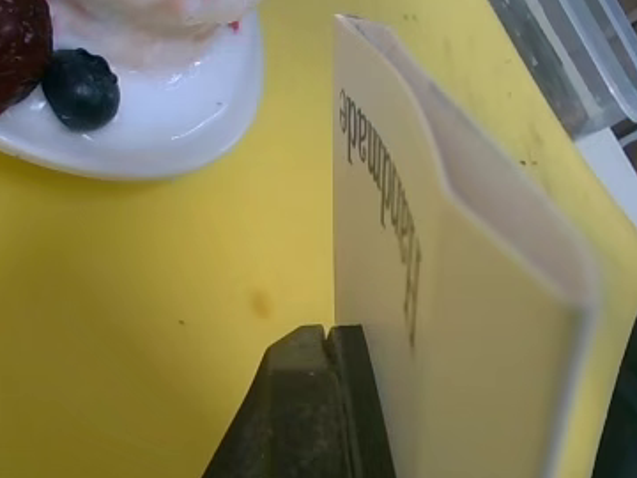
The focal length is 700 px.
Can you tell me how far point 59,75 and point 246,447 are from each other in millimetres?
76

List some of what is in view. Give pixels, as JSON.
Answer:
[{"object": "white matchbox", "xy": [464, 344]}]

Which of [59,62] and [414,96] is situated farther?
[59,62]

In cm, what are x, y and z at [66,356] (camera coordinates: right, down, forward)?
(-4.1, 1.9, 11.2)

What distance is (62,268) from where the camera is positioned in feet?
0.396

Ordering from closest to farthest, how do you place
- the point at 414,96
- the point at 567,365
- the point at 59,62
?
the point at 567,365, the point at 414,96, the point at 59,62

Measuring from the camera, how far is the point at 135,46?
5.02 inches

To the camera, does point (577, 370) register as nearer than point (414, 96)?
Yes

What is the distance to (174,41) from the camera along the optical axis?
13.6cm

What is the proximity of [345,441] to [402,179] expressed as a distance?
0.081 ft

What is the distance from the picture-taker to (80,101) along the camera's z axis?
11.4 cm

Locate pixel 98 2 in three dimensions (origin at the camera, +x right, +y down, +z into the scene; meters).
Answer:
(-0.036, -0.038, 0.115)

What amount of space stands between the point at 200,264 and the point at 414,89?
0.296 feet

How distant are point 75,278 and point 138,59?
4.2cm

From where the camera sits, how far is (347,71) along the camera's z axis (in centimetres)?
8.4

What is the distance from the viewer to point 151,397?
0.120m

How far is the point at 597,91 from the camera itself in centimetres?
40.1

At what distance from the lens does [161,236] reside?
0.143 metres
